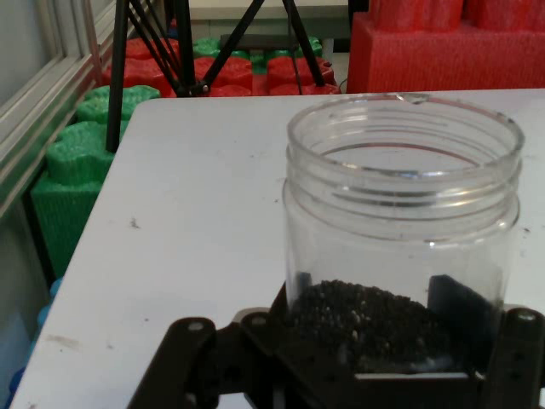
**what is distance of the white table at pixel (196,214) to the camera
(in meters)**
around 0.444 meters

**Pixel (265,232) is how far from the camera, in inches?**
around 16.6 inches

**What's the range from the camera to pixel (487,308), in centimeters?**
around 12.5 centimeters

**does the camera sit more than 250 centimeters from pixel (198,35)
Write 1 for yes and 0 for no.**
0

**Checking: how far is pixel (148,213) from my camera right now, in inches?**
around 17.5 inches

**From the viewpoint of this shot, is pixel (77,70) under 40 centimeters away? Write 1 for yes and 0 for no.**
0

